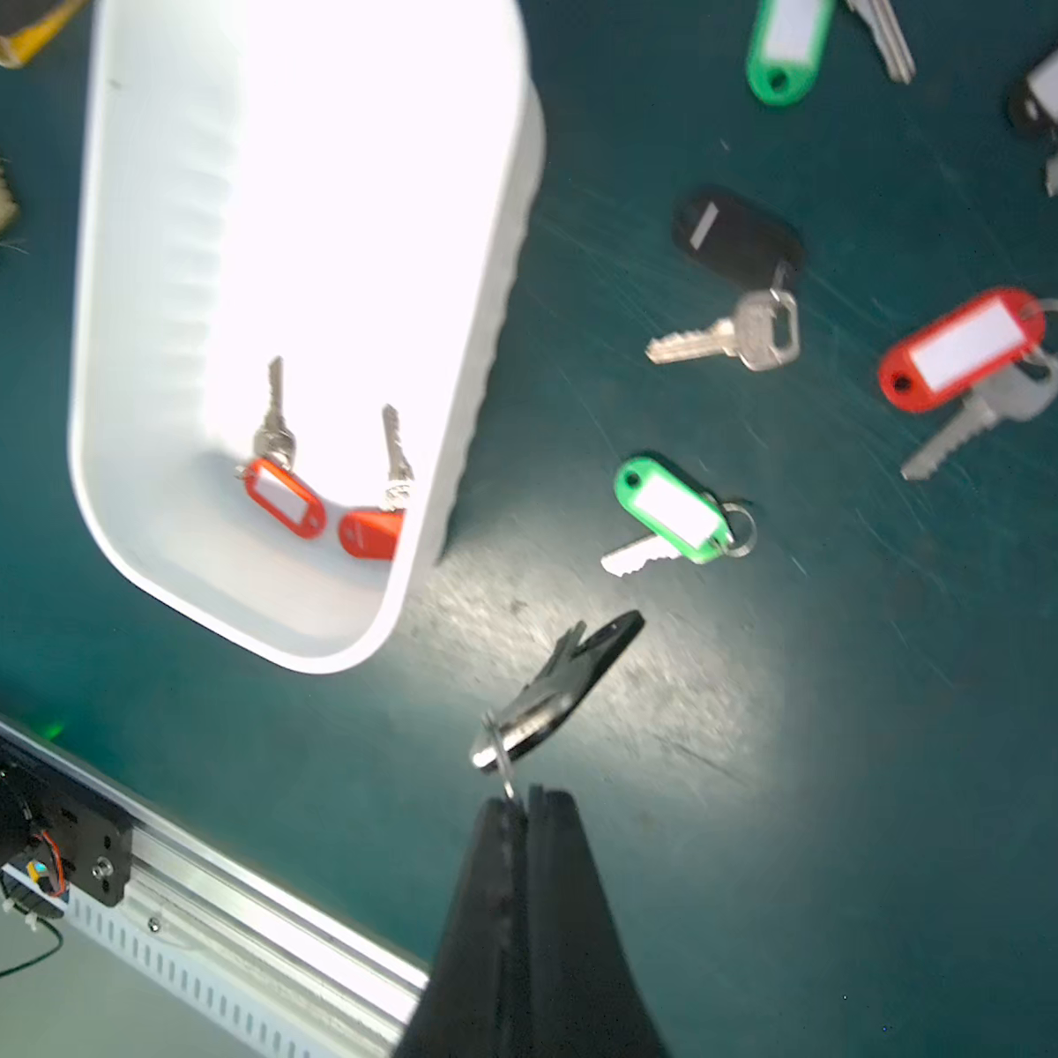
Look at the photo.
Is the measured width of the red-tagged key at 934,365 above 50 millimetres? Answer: No.
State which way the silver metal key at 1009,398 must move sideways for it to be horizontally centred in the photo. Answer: Left.
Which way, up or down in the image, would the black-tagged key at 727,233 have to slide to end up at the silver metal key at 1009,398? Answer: Down.
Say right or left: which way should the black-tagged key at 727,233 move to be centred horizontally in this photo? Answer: Left.
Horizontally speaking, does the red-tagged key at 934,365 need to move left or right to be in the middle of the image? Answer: Left.
